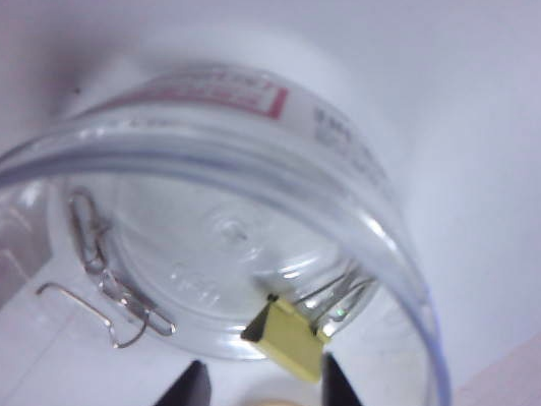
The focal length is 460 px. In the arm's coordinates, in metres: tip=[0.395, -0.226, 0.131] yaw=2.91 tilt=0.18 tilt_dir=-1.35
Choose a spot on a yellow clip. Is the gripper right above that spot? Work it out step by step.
Yellow clip: at (287, 340)
Going straight down, the gripper lands at: (293, 260)
Gap right in the image ≈ 0.000 m
Gap up in the image ≈ -0.022 m
Image right, in the arm's axes = (cos(yaw), sin(yaw)) = (cos(2.91), sin(2.91)) = (-0.973, 0.230)
Image up, in the arm's axes = (-sin(yaw), cos(yaw)) = (-0.230, -0.973)
Move = gap right · image right + gap up · image up = 0.000 · (-0.973, 0.230) + (-0.022) · (-0.230, -0.973) = (0.005, 0.021) m
Goal = tip + move = (0.395, -0.226) + (0.005, 0.021) = (0.400, -0.205) m
Length of the move = √(0.005² + 0.021²) = 0.022 m
Lined up (within 0.02 m)? 0.022 ≥ 0.02, so no
